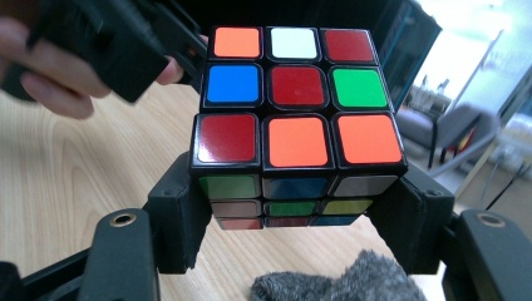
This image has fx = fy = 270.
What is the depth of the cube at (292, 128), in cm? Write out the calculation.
True span: about 5.6 cm
Edges: (193, 128), (395, 128)
Apparent span = 395 - 193 = 202 px
Distance = focal length * true span / apparent span = 270 * 5.6 / 202 = 7.5 cm
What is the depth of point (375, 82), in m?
0.083
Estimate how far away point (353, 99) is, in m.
0.080
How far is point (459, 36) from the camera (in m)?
3.616
